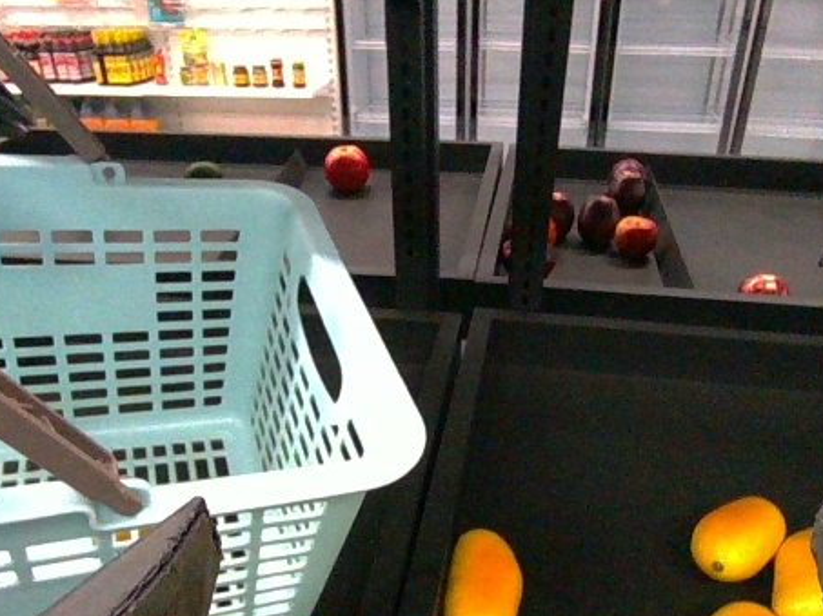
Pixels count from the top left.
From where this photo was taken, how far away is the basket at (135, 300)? Its depth is about 472 millimeters.
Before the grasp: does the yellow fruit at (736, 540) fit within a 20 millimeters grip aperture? No.
